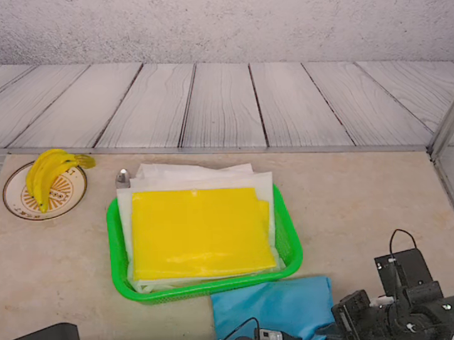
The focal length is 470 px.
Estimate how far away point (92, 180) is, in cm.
117.4
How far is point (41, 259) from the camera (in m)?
1.036
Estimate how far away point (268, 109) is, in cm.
117.8
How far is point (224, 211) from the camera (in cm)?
100.1
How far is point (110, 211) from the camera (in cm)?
99.4
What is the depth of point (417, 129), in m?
1.237
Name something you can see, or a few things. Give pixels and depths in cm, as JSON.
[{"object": "yellow folded raincoat", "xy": [190, 229], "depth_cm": 96.2}, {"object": "white folded raincoat", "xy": [147, 178], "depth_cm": 101.2}, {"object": "yellow banana bunch", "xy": [47, 164], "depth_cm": 112.4}, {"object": "green plastic basket", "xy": [290, 243], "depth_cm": 93.7}, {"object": "round patterned plate", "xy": [68, 191], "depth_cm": 114.6}]
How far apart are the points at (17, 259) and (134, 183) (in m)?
0.310
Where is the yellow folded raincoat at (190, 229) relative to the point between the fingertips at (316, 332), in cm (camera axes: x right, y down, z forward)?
-21.3, -16.0, 15.7
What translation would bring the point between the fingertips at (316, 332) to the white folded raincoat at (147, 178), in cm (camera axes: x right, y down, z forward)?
-30.5, -26.5, 20.7
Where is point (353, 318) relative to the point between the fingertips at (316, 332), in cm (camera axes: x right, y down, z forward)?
3.3, -4.8, -8.6
